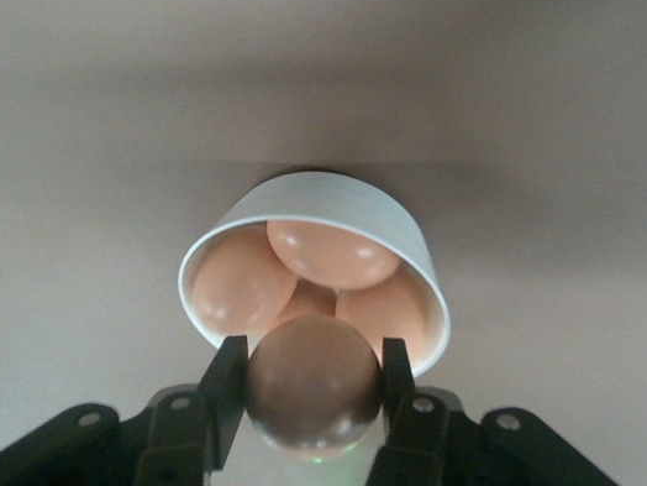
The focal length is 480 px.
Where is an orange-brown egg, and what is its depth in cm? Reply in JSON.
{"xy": [313, 381], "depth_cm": 13.5}
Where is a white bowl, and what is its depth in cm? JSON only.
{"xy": [320, 192], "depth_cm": 19.1}
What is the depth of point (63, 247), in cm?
27.8
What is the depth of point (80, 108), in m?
0.21
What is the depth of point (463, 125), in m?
0.19
